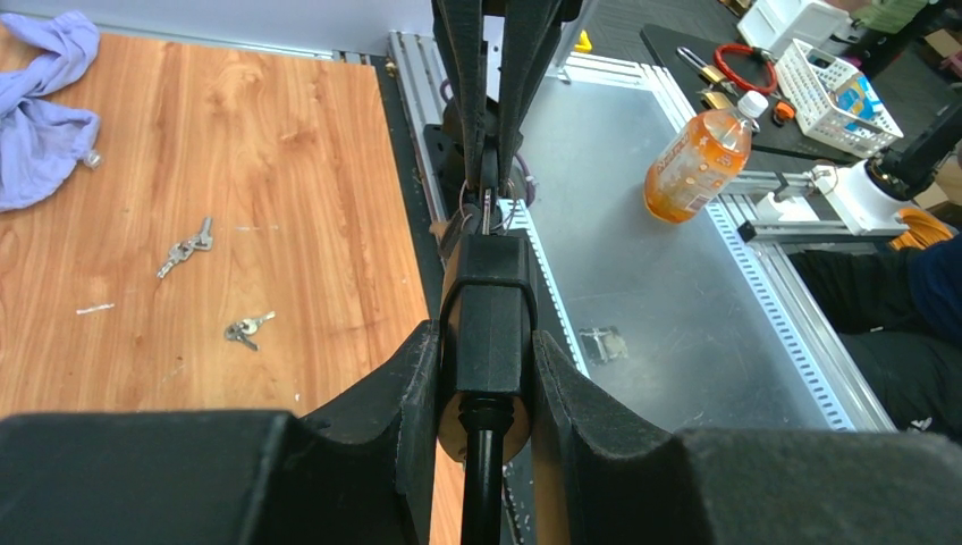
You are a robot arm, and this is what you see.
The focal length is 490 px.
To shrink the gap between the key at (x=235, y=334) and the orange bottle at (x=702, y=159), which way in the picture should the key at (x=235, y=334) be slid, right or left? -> right
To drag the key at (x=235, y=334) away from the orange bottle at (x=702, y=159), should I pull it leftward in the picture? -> yes
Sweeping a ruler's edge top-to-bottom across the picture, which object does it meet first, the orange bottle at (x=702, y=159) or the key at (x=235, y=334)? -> the orange bottle
